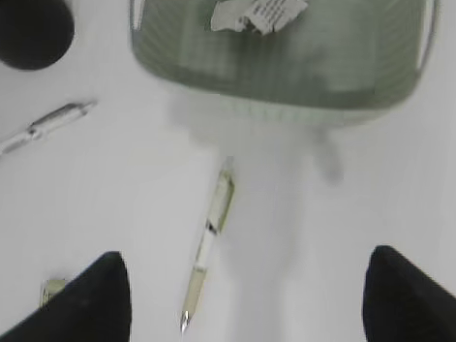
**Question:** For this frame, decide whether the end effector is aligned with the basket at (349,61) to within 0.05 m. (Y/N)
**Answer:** N.

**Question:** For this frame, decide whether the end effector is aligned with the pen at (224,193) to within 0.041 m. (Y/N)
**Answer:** N.

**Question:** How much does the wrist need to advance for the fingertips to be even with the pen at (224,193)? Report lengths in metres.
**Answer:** 0.260 m.

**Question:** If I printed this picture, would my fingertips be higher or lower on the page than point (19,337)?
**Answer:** Higher.

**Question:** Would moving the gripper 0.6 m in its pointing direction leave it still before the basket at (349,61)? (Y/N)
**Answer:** N.

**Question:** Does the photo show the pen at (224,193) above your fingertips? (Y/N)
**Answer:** Y.

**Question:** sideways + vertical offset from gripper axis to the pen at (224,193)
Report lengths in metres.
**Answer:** Left 0.016 m, down 0.098 m.

